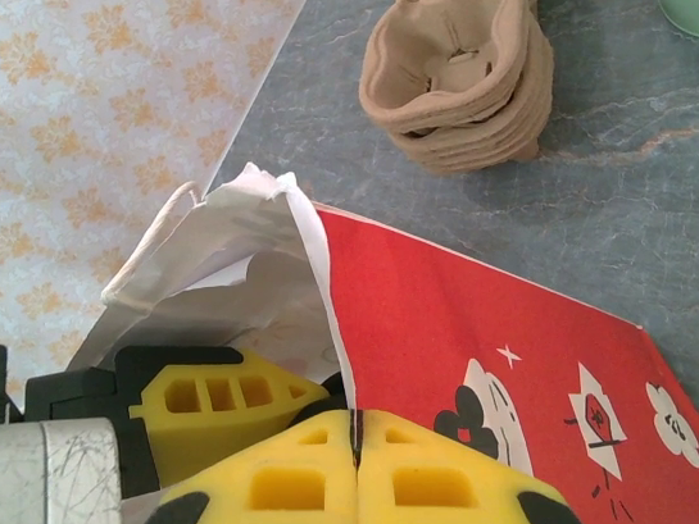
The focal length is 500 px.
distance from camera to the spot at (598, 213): 324mm
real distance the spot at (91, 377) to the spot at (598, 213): 307mm
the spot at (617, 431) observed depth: 183mm
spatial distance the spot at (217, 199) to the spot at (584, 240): 281mm
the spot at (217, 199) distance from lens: 116mm
